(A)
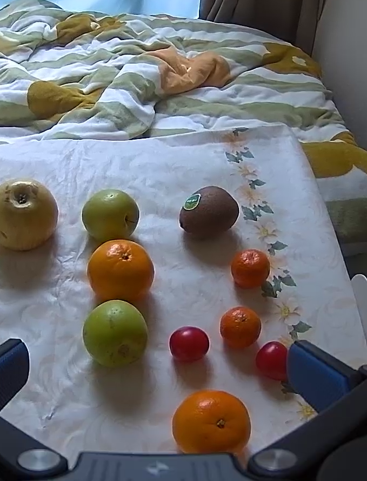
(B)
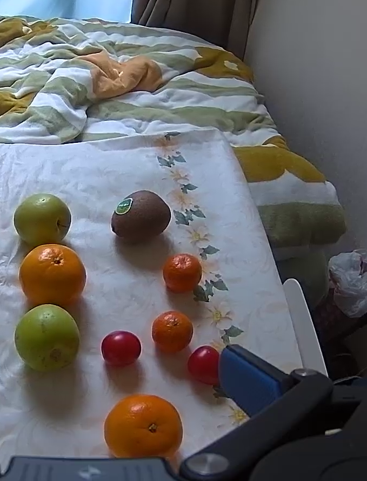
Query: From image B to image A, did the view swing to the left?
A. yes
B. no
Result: A. yes
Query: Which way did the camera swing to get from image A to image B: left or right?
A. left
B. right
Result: B. right
